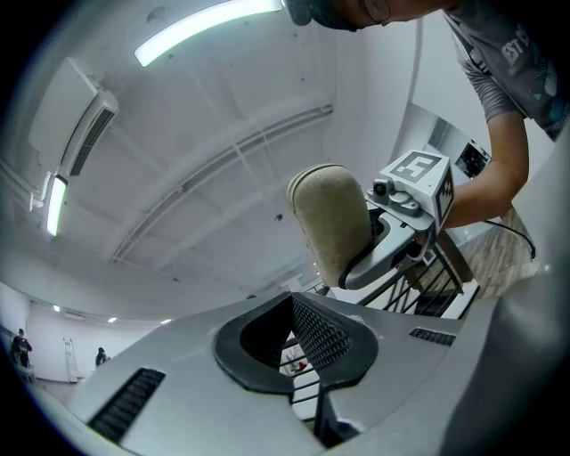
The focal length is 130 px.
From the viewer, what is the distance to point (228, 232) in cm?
353.9

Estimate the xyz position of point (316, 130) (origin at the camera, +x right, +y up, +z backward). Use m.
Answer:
(0.557, 1.944, -2.412)

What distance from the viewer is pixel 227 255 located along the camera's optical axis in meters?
4.359

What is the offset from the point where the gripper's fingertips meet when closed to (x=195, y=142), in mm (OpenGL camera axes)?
(-1408, 1279, -1477)

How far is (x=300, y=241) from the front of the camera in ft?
19.161

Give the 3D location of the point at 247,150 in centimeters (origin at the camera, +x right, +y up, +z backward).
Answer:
(-72.3, 126.9, -208.5)

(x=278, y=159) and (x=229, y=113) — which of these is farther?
(x=278, y=159)

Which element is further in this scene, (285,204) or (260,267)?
(260,267)

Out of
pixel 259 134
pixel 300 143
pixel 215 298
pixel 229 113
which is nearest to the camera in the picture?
pixel 229 113

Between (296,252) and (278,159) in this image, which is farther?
(296,252)

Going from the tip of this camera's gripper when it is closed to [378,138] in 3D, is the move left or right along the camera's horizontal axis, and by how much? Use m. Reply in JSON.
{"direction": "right", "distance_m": 1.350}

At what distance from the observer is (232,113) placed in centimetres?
152.6

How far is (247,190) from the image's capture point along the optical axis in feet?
9.344

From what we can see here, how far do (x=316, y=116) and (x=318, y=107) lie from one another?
0.172 metres

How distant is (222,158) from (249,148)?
49.3 centimetres

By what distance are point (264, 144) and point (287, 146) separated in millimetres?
530

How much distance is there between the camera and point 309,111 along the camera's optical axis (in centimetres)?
194.6

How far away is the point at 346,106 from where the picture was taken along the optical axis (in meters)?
1.718

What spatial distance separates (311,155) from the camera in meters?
2.872

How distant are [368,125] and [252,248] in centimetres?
474.7

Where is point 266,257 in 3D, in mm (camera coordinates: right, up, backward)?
(-990, -1439, -5747)

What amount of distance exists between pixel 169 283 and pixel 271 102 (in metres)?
5.424

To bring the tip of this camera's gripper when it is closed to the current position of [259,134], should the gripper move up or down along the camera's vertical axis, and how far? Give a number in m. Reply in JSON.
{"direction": "up", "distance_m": 1.518}

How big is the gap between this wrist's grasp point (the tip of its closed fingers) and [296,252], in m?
6.360

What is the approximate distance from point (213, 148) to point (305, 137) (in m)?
1.764

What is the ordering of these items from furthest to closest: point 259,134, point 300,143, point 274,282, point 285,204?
point 274,282 > point 285,204 > point 300,143 > point 259,134

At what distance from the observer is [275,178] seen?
2969 millimetres
